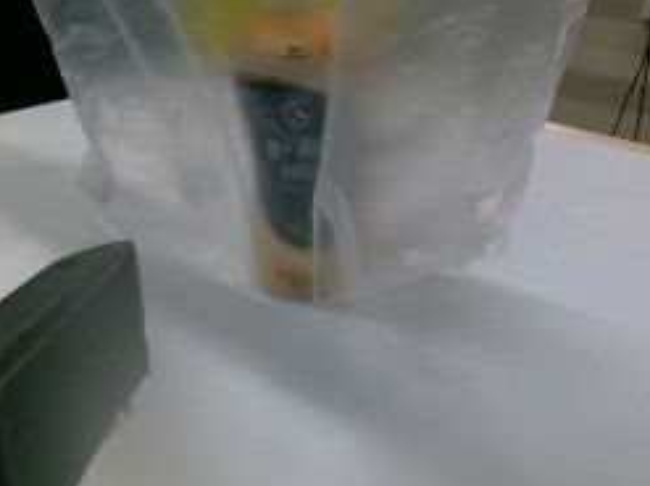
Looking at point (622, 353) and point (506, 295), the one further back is point (506, 295).
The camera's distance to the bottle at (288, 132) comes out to 247 mm.
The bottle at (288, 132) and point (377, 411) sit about 121 mm from each other.
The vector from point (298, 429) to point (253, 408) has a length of 21 mm.
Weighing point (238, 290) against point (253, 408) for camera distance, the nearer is point (253, 408).
